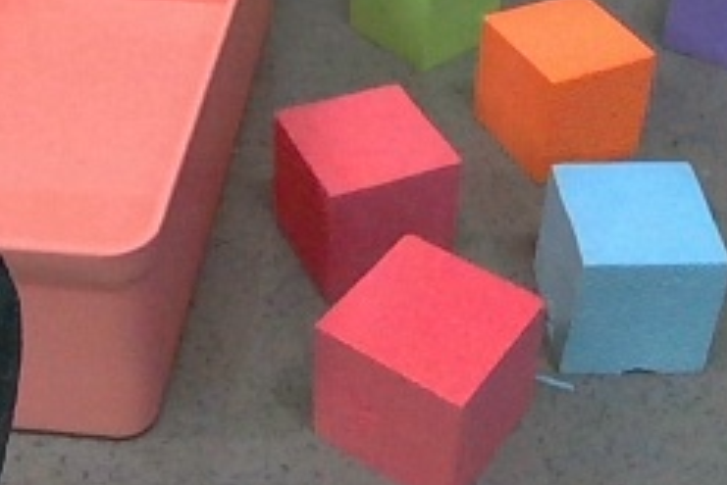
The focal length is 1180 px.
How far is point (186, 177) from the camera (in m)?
0.409
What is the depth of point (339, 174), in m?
0.464
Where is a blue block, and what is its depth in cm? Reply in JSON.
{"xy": [634, 263], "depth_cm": 43.2}
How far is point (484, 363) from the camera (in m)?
0.388
